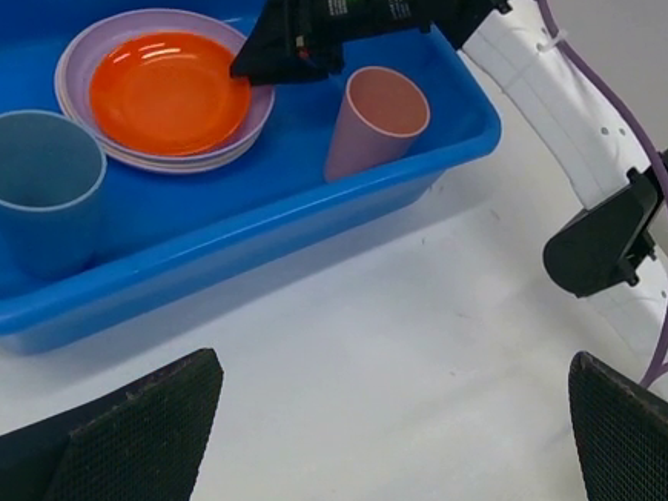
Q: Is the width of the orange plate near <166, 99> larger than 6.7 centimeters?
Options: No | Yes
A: Yes
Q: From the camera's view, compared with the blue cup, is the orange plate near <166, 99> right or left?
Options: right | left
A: right
